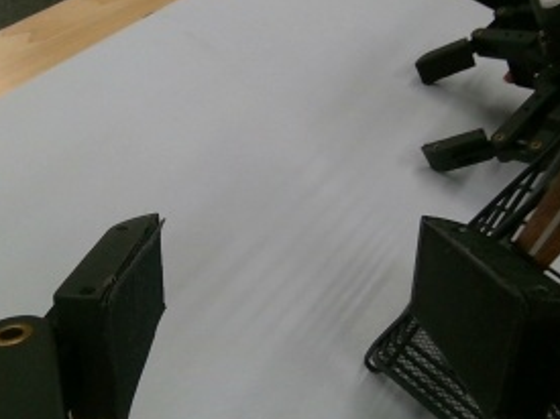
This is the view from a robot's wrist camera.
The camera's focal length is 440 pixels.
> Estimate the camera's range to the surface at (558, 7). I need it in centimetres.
Around 24.8 cm.
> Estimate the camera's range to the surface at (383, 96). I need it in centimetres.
Around 35.3 cm.
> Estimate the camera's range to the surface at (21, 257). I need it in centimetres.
Around 22.7 cm.
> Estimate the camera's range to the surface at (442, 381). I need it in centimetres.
Around 22.5 cm.
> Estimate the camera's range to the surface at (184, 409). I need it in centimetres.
Around 20.4 cm.
